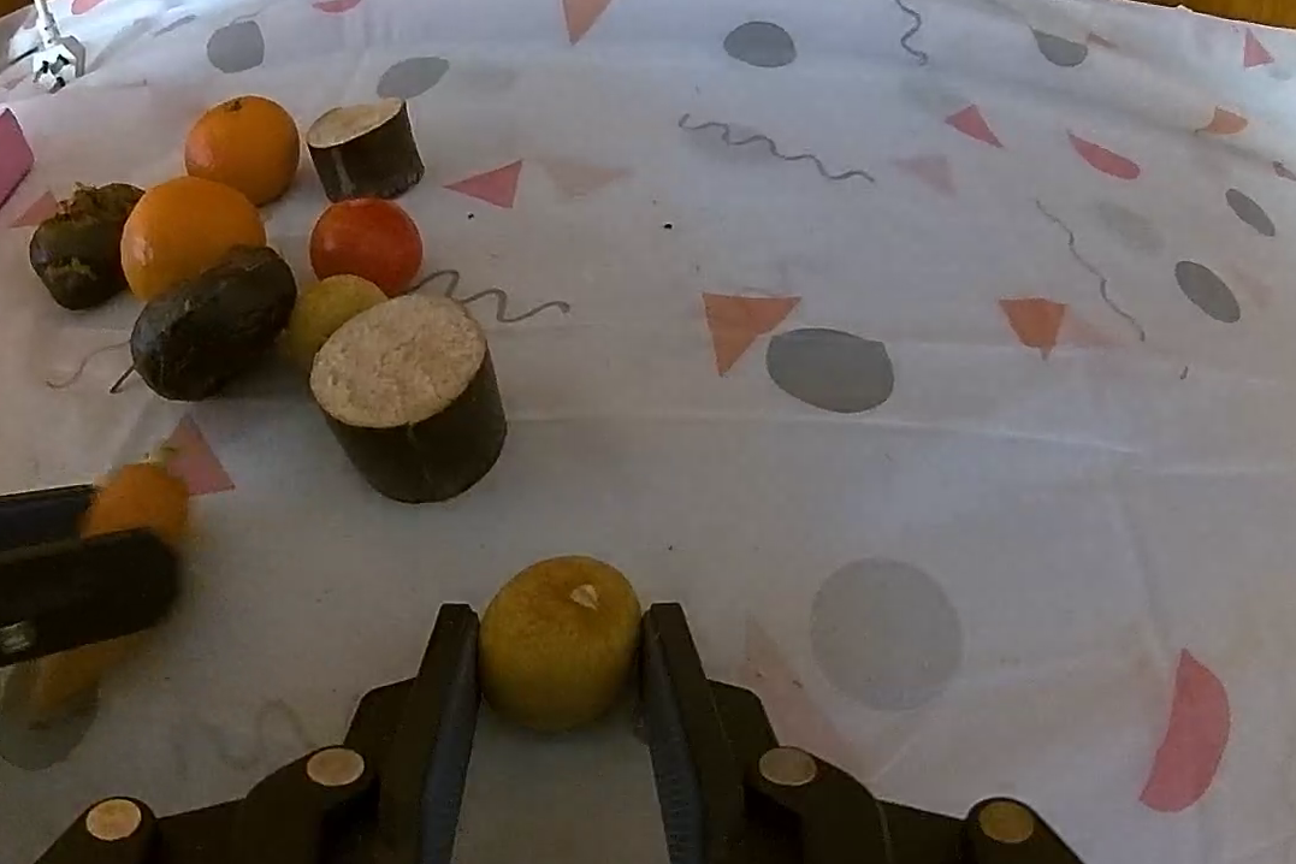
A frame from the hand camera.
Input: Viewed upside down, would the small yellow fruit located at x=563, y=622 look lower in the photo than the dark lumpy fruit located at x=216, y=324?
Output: no
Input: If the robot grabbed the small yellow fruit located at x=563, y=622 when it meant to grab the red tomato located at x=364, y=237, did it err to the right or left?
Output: right
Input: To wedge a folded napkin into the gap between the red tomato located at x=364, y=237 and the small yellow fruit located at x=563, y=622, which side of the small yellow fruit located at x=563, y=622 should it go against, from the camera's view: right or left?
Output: left
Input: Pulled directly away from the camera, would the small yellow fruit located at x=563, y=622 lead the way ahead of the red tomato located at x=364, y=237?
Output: no
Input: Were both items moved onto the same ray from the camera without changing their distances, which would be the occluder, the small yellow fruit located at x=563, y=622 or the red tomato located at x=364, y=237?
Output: the small yellow fruit
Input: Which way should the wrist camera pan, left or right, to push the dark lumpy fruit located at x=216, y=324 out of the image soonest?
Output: right
